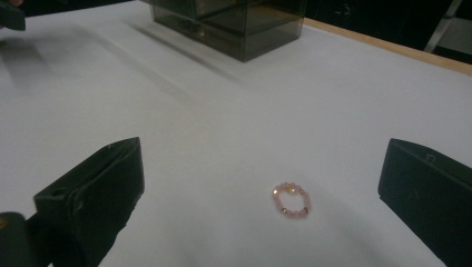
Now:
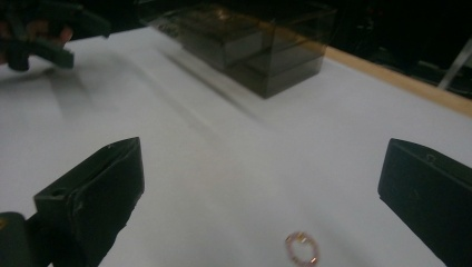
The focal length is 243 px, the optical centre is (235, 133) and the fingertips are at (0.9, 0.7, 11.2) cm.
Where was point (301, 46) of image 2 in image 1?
[279, 3]
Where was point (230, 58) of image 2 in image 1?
[202, 9]
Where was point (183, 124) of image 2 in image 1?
[155, 89]
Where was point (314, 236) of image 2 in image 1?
[304, 188]
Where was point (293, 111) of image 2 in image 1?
[274, 73]
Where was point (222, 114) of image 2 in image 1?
[197, 78]
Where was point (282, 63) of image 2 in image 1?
[259, 23]
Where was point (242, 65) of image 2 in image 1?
[216, 26]
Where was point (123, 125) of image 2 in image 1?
[87, 92]
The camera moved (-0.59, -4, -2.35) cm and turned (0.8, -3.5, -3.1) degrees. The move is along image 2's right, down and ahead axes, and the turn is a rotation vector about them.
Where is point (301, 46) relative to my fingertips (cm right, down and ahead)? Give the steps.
Match in image 1: (279, 3)
Lens distortion: small
With the camera's turn undone = (279, 3) rotated by (-0.8, 3.5, 3.1) degrees = (301, 9)
Disparity in y = 9 - 46 = -37 px
Pixels from centre = 9 - 133 = -124 px
Depth = (focal length * move down - pixels from centre * move ahead) / disparity = (243 * (-4) - (-124) * (-2.35)) / (-37) = (-972 - 291.4) / (-37) = -1263.4 / (-37) = 34.1 cm
Right of the camera = (x - centre x) * depth / focal length = (301 - 235) * 34.1 / 243 = 9.3 cm
Down from the camera = (y - centre y) * depth / focal length = (46 - 133) * 34.1 / 243 = -12.2 cm
Offset = (right, down, depth) - fingertips = (9.3, -12.2, 34.1) - (0.9, 0.7, 11.2) = (8.4, -12.9, 22.9) cm
Between the fingers? no
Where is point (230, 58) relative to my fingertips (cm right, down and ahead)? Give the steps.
Match in image 1: (202, 9)
Lens distortion: small
With the camera's turn undone = (202, 9) rotated by (-0.8, 3.5, 3.1) degrees = (224, 13)
Disparity in y = 13 - 58 = -45 px
Pixels from centre = 13 - 133 = -120 px
Depth = (focal length * move down - pixels from centre * move ahead) / disparity = (243 * (-4) - (-120) * (-2.35)) / (-45) = (-972 - 282) / (-45) = -1254 / (-45) = 27.9 cm
Right of the camera = (x - centre x) * depth / focal length = (230 - 235) * 27.9 / 243 = -0.6 cm
Down from the camera = (y - centre y) * depth / focal length = (58 - 133) * 27.9 / 243 = -8.6 cm
Offset = (right, down, depth) - fingertips = (-0.6, -8.6, 27.9) - (0.9, 0.7, 11.2) = (-1.5, -9.3, 16.7) cm
Between the fingers? no
